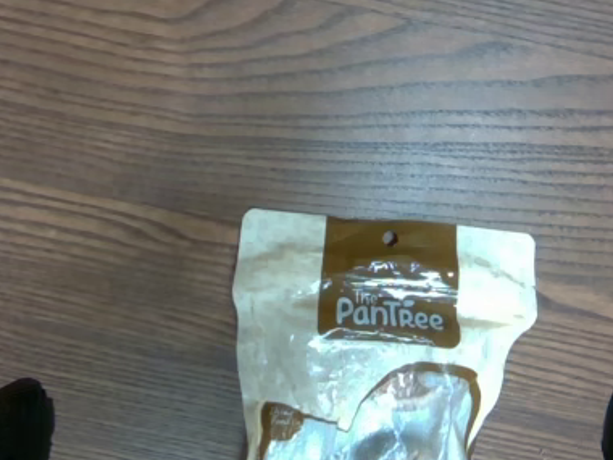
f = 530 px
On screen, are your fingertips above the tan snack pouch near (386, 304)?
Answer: No.
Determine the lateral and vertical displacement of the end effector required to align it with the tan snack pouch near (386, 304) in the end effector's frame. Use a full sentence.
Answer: The alignment correction needed for the tan snack pouch near (386, 304) in the gripper's frame is 1.3 in right and 3.1 in down.
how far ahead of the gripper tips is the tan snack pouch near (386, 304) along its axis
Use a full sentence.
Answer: The remaining forward travel before the fingers are even with the tan snack pouch near (386, 304) is 5.7 in.
